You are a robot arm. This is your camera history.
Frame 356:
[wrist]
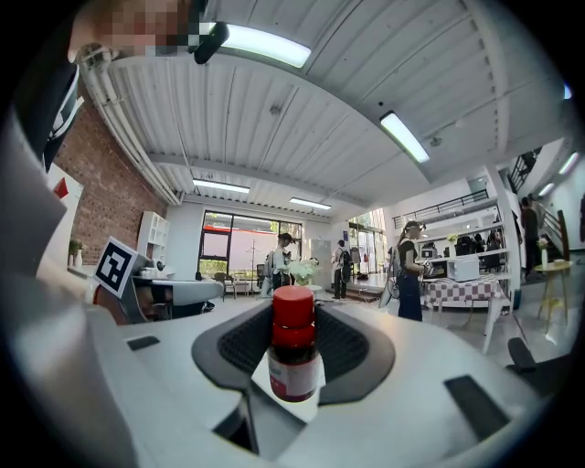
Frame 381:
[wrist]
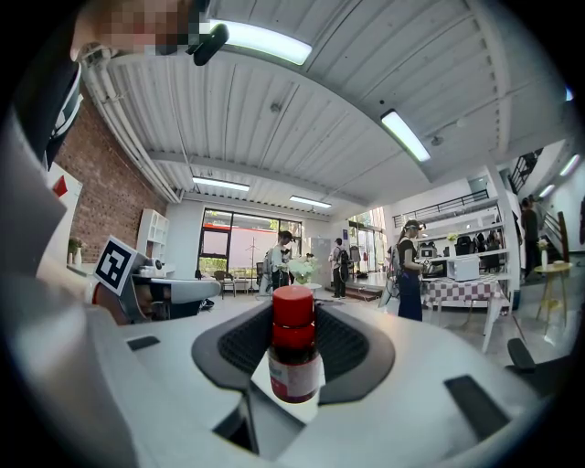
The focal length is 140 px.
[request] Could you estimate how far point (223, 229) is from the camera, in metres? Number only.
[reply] 4.07
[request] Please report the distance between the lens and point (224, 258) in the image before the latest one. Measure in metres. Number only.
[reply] 3.96
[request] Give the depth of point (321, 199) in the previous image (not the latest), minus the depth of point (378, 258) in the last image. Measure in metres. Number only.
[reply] -1.03
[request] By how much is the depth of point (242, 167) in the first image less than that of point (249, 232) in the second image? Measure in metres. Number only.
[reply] 1.74
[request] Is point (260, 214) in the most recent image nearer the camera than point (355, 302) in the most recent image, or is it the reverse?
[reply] point (355, 302) in the most recent image
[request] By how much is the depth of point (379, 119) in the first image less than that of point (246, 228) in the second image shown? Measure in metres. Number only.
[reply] 3.17
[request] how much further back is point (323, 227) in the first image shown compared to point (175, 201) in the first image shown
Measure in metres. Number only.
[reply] 1.99
